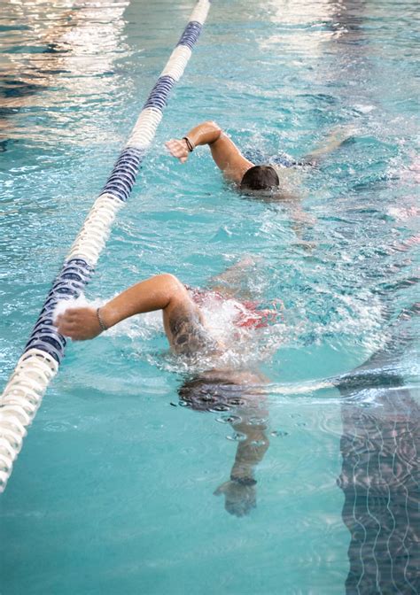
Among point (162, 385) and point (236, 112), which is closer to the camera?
point (162, 385)

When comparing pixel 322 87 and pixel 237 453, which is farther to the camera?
pixel 322 87

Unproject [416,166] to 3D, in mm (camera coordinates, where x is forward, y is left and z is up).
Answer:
(4867, -1449, 922)

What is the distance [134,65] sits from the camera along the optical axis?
819cm

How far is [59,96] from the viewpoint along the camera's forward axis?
22.7 feet

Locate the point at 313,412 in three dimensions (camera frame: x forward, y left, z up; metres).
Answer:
(2.37, -0.35, -0.39)

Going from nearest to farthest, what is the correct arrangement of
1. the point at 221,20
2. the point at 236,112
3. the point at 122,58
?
1. the point at 236,112
2. the point at 122,58
3. the point at 221,20

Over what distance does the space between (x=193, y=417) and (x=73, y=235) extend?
1.90 m

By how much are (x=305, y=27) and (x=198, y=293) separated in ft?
26.5

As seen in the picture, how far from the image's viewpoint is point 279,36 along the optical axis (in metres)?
9.43

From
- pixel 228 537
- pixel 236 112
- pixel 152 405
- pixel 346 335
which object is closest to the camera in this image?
pixel 228 537

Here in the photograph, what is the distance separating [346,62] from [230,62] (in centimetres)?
135

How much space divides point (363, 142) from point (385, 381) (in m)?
3.29

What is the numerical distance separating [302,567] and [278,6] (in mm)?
10952

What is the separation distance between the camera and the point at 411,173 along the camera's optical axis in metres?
4.76

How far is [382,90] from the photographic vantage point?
6844mm

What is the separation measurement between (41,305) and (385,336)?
1585 millimetres

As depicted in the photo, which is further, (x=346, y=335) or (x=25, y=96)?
(x=25, y=96)

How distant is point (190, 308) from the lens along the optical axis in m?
2.49

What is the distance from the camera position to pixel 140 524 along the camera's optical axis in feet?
6.44

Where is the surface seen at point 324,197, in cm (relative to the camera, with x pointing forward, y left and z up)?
(454, -75, 65)

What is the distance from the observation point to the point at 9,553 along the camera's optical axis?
1.89 metres

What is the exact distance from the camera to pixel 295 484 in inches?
81.0
